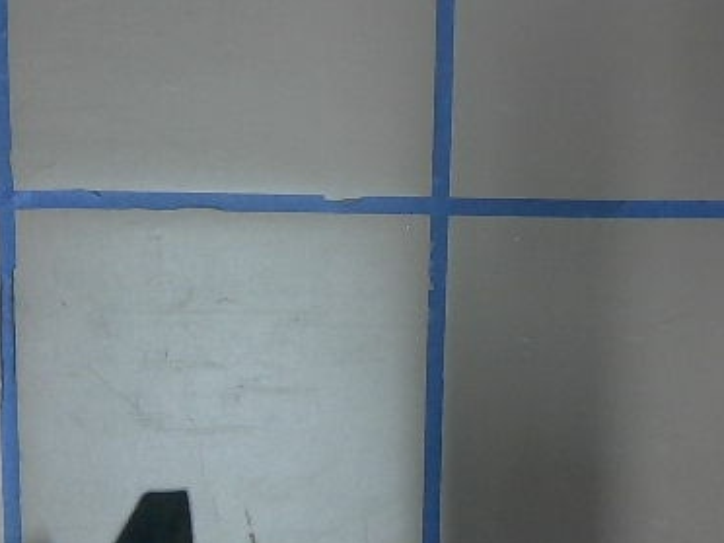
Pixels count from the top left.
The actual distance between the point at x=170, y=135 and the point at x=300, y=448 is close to 0.189 m.
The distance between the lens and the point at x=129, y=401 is 0.519 m.
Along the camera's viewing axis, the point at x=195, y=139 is 0.502 m out.
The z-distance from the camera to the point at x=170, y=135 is 0.503 m.
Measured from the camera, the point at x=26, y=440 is 0.523 m away.
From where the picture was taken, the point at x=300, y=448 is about 0.518 m away.
